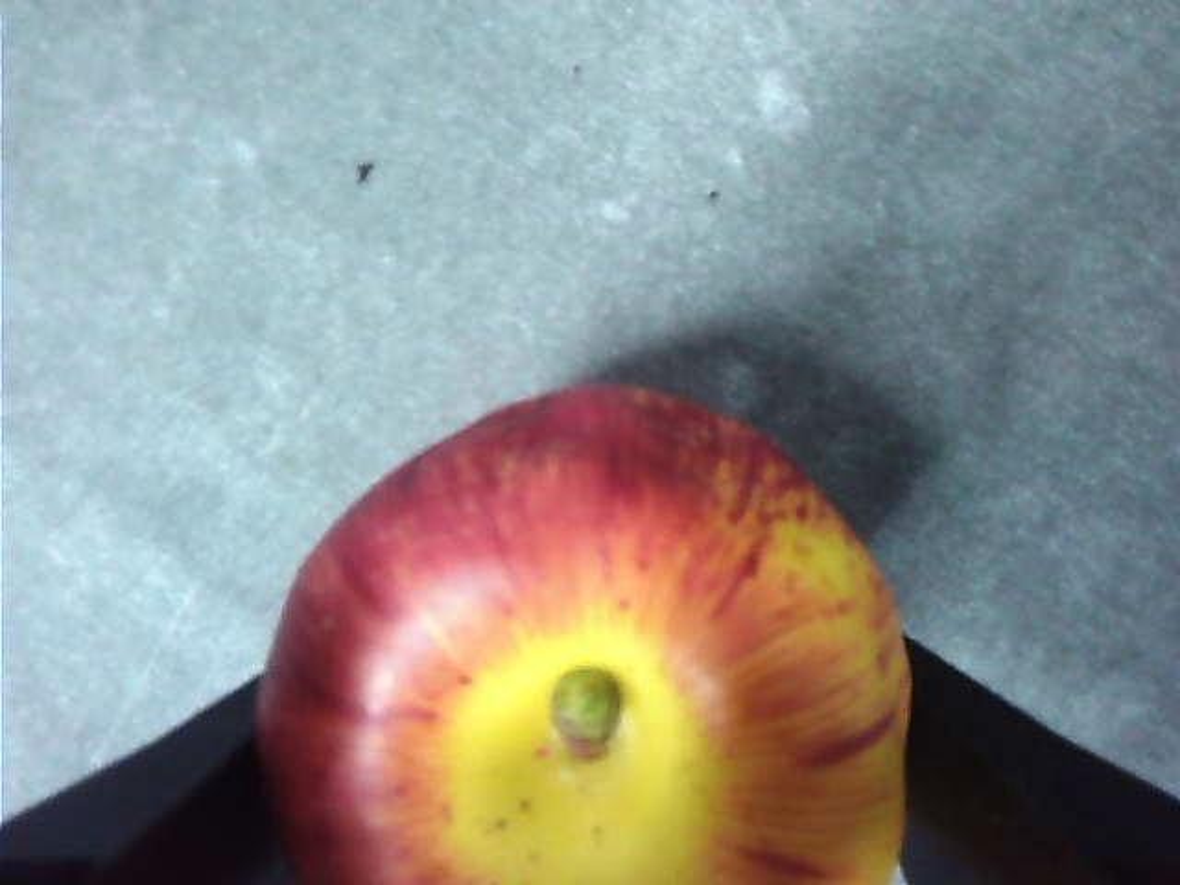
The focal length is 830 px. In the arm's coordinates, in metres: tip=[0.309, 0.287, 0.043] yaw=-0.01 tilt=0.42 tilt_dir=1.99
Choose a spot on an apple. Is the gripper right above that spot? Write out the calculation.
Apple: pixel (590, 666)
Where the gripper would land: (611, 639)
Error right in the image ≈ 0.006 m (measured parallel to the ground, though from here the point appears left of the landing spot)
Error up in the image ≈ 0.009 m (measured parallel to the ground, though from here the point appears below the landing spot)
Image right, in the arm's axes = (cos(yaw), sin(yaw)) = (cos(-0.01), sin(-0.01)) = (1.000, -0.010)
Image up, in the arm's axes = (-sin(yaw), cos(yaw)) = (0.010, 1.000)
Move = error right * image right + error up * image up = 0.006 * (1.000, -0.010) + 0.009 * (0.010, 1.000) = (0.006, 0.009) m
Target = tip + move = (0.309, 0.287) + (0.006, 0.009) = (0.315, 0.296) m
Length of the move = sqrt(0.006^2 + 0.009^2) = 0.011 m
Lined up (within 0.02 m)? 0.011 < 0.02, so yes
